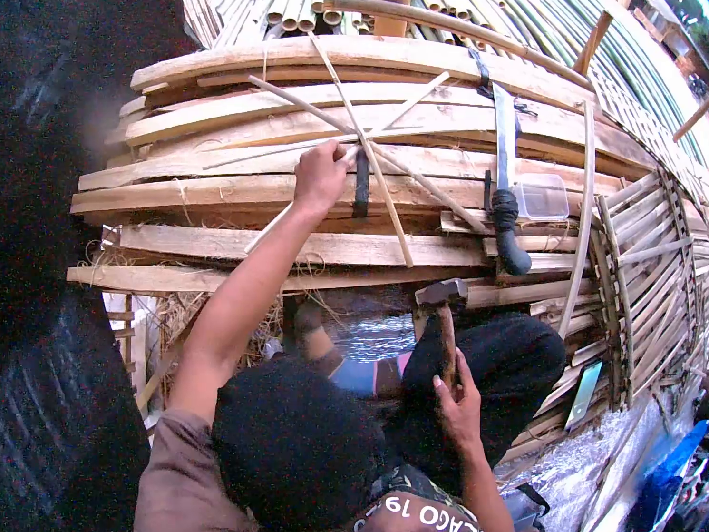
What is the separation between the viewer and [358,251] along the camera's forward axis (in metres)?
0.478

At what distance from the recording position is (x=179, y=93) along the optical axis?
486mm

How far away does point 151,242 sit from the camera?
1.525 feet

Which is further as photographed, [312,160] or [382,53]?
[382,53]

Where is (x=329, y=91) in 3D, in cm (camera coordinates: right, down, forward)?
(-4.3, -32.4, 47.4)

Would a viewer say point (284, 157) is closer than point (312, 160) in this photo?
No

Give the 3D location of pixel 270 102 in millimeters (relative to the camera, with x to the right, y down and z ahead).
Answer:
(-144, -289, 442)

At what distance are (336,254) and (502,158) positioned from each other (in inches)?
13.55

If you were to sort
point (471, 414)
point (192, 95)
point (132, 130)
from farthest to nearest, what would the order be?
point (192, 95)
point (132, 130)
point (471, 414)

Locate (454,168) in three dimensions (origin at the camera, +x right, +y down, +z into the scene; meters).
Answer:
(0.173, -0.165, 0.460)

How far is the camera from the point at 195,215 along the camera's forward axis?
466mm

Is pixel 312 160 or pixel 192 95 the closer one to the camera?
pixel 312 160

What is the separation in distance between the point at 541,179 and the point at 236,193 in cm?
53.5

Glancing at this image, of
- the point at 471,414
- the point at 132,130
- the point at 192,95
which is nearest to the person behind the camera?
the point at 471,414

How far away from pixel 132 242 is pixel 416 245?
1.806 feet

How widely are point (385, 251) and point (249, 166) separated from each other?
270mm

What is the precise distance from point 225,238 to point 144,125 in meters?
0.311

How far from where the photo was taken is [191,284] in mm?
482

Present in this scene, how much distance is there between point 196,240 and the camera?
1.534ft

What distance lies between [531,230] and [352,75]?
16.60 inches

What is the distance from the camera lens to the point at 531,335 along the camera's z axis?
1.393 ft

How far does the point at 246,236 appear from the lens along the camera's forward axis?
1.571 feet

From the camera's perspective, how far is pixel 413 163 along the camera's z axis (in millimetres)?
458
